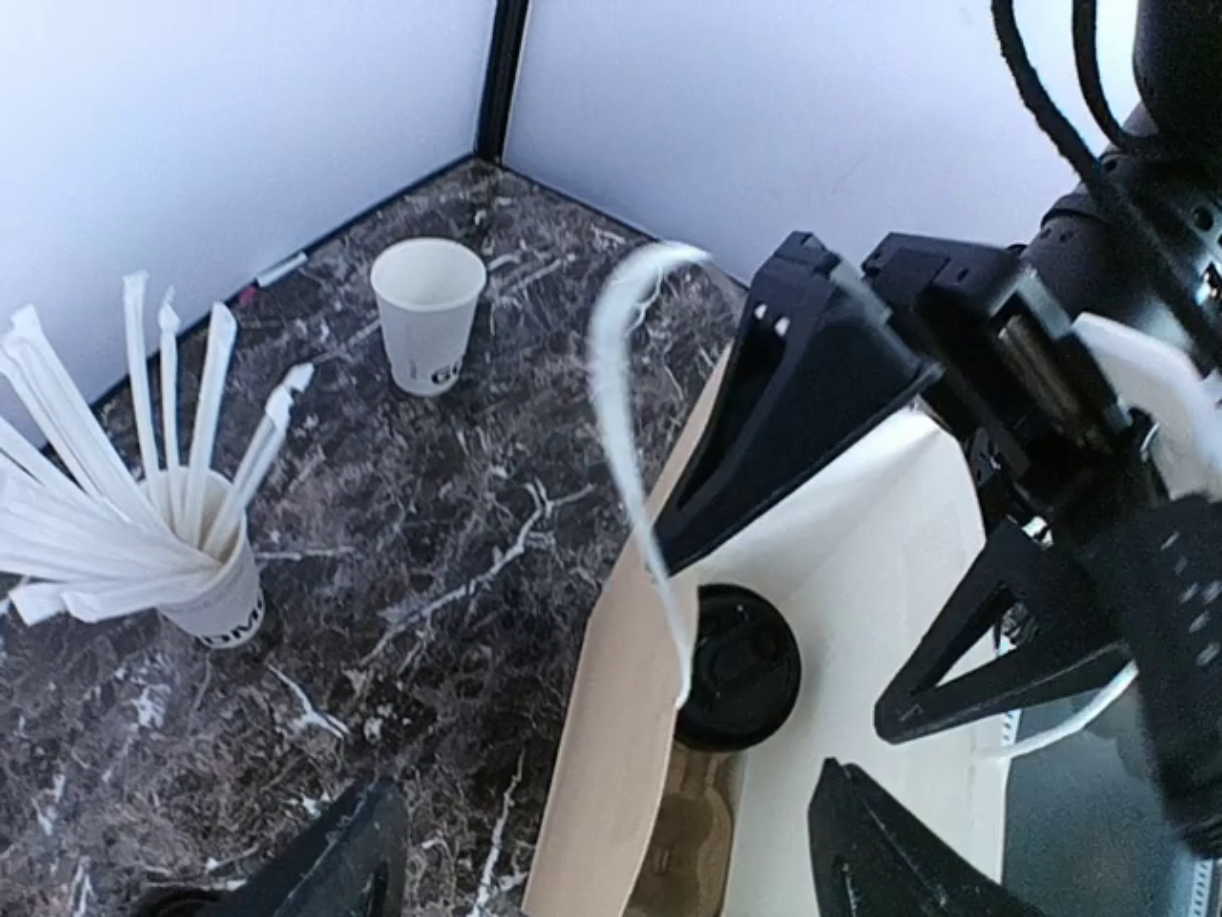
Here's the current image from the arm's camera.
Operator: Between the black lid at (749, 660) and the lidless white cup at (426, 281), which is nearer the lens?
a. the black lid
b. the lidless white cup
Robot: a
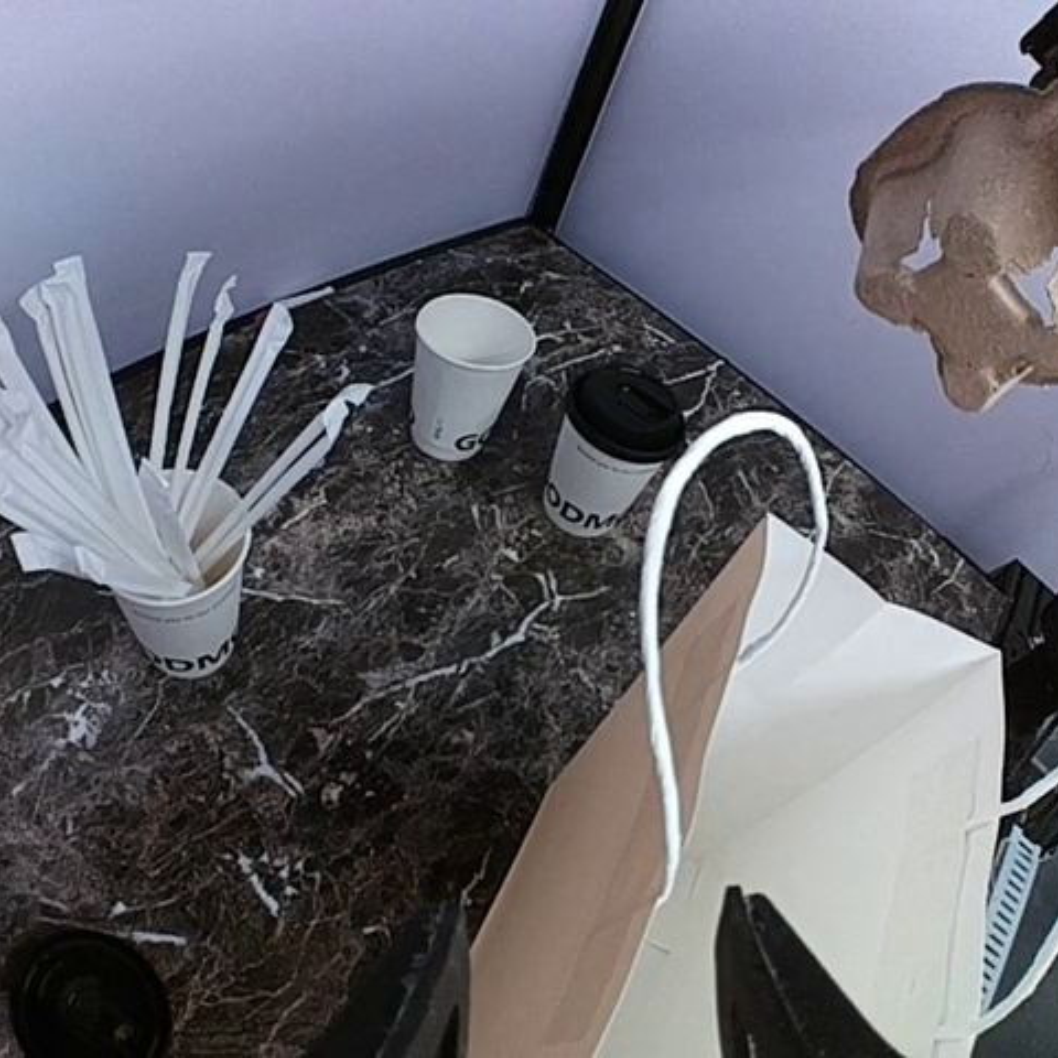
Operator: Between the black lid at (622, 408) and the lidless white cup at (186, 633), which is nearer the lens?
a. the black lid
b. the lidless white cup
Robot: b
